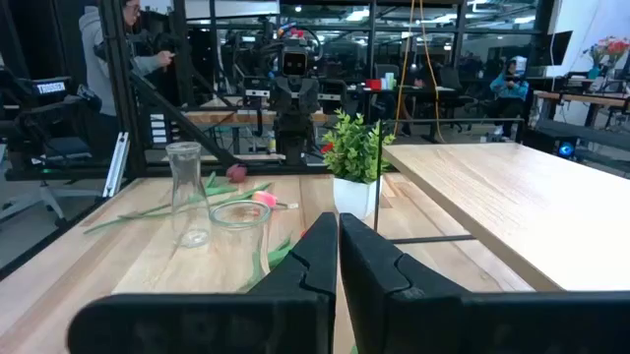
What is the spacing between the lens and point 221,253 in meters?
0.440

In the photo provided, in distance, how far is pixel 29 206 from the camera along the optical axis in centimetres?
245.8

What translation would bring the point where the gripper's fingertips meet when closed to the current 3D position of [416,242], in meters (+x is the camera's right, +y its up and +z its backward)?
(0.142, -0.082, -0.359)

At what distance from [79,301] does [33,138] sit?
54.9 cm

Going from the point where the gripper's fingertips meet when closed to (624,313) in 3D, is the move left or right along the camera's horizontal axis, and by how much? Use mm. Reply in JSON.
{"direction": "right", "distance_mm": 23}

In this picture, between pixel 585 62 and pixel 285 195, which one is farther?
pixel 585 62

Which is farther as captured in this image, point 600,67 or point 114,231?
point 600,67

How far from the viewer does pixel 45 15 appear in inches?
108.22

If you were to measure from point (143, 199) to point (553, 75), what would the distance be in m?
4.245

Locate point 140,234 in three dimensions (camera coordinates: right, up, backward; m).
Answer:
(-0.263, -0.092, -0.485)

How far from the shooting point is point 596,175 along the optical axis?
316 mm

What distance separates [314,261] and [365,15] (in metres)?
5.328

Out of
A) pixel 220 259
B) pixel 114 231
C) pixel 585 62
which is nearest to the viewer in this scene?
pixel 220 259

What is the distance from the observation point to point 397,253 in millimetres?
75

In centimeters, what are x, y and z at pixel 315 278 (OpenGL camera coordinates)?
(0.1, -2.1, -6.3)

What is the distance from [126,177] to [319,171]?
43.2 centimetres

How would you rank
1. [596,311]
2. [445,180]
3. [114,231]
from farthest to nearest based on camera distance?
[114,231] > [445,180] > [596,311]

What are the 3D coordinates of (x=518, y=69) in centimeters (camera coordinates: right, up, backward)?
(256.1, 130.5, -395.2)

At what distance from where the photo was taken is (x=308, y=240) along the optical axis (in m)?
0.082

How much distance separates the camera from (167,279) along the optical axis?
38.4cm

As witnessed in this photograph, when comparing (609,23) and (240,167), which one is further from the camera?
(609,23)

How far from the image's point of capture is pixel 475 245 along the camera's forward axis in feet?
1.512

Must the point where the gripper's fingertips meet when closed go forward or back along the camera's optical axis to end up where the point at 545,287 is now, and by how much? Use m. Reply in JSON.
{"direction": "forward", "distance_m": 0.049}

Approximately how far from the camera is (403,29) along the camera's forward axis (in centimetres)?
475.2

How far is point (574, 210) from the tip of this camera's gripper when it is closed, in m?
0.223

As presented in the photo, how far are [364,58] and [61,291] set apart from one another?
4.977 m

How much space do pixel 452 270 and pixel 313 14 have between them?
5.056 meters
